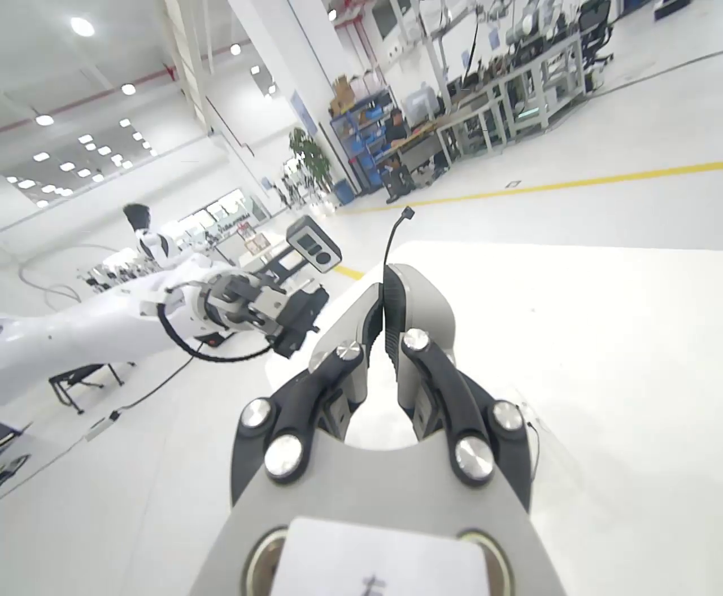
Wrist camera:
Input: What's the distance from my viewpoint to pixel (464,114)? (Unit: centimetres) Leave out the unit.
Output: 358.2
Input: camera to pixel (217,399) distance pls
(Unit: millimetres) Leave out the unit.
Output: 1925
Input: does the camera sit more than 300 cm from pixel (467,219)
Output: nope
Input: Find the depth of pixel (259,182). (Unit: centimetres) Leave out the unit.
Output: 622.8
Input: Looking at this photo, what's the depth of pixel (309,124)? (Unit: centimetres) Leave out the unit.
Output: 461.3
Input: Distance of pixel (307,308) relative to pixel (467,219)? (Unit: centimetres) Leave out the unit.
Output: 247.8
